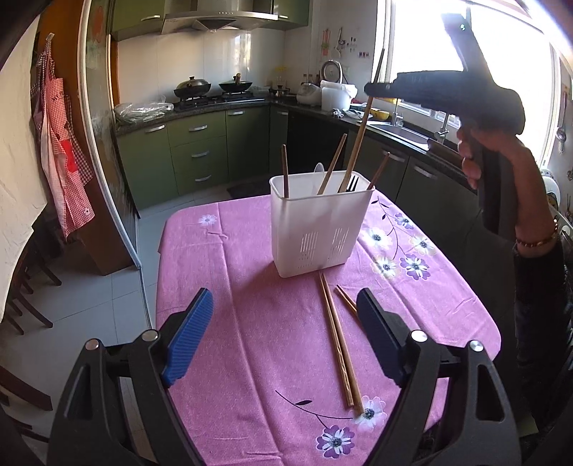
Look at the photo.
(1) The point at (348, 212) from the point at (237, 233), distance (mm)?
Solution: 239 millimeters.
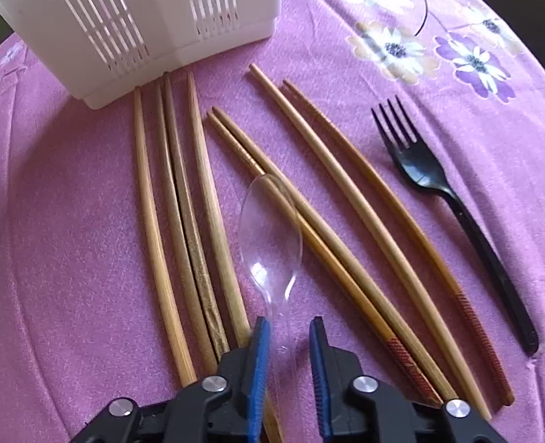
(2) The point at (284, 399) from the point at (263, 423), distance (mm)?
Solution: 15 millimeters.
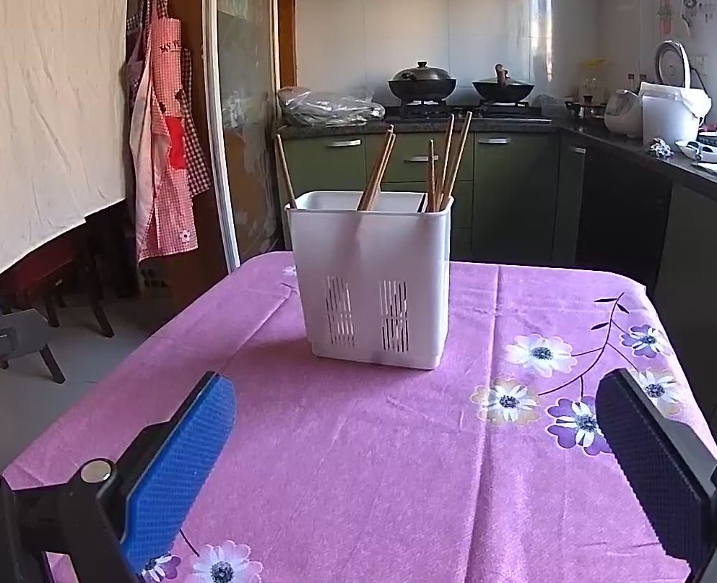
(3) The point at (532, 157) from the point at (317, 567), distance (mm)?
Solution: 1904 millimeters.
